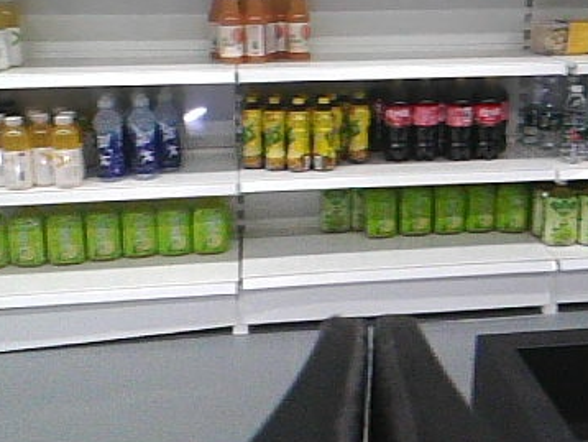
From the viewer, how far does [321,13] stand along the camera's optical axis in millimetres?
2345

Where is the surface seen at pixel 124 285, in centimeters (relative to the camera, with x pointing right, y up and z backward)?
(-44.7, -16.8, -222.3)

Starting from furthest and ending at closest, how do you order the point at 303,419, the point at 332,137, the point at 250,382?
the point at 332,137 → the point at 250,382 → the point at 303,419

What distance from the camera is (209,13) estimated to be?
2.342m

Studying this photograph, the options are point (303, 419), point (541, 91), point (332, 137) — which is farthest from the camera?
point (541, 91)

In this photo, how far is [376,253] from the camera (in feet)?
7.742

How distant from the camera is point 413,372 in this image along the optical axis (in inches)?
3.85

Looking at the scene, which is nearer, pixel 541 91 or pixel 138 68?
pixel 138 68

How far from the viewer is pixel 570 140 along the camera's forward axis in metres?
2.274

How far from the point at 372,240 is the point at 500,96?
57.7cm

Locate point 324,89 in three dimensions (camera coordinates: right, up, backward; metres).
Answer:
(0.087, 0.386, -2.374)

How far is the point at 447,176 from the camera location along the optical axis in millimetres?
2232

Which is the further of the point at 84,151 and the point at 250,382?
the point at 84,151

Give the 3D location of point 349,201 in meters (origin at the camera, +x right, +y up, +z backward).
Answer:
(0.167, 0.060, -2.487)

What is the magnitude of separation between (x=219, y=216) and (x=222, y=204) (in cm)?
3.7

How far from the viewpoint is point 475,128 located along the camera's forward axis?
90.47 inches

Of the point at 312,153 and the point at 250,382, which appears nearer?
the point at 250,382

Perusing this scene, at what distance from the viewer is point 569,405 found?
0.611 m

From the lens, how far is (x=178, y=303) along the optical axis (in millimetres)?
2214

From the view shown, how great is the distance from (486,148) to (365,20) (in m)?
0.521

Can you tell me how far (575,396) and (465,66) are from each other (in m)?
1.659

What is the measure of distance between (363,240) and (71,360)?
0.873 meters

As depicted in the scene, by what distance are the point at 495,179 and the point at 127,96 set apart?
3.402 ft
